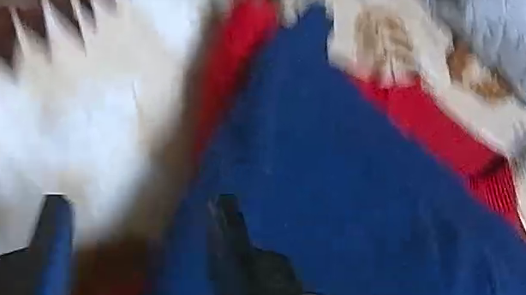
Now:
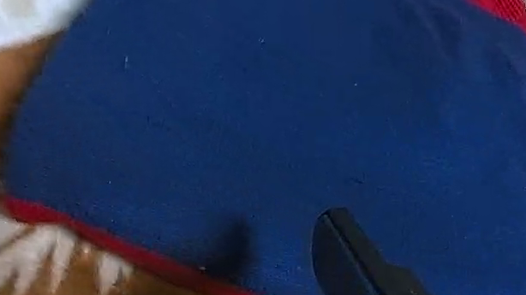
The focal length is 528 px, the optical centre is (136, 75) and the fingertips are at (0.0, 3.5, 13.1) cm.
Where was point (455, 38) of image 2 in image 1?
[453, 255]
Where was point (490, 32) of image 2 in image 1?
[484, 242]
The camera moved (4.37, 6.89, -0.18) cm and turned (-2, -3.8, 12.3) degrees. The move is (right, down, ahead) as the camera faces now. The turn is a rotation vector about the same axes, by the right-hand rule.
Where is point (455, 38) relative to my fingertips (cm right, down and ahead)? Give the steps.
Match in image 1: (453, 255)
Lens distortion: too large to triangulate
Depth by eye: about 23.9 cm
Right of the camera: about 16.7 cm
Down from the camera: about -2.0 cm
Offset = (right, down, depth) - fingertips = (16.7, -2.0, 23.9) - (0.0, 3.5, 13.1) = (16.7, -5.5, 10.8) cm
If I closed now, would that point be between the fingertips? no
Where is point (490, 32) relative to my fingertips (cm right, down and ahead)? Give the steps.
Match in image 1: (484, 242)
Lens distortion: too large to triangulate
Depth by eye: about 25.9 cm
Right of the camera: about 20.9 cm
Down from the camera: about -2.5 cm
Offset = (right, down, depth) - fingertips = (20.9, -2.5, 25.9) - (0.0, 3.5, 13.1) = (20.9, -6.0, 12.8) cm
If I closed now, would that point be between the fingertips? no
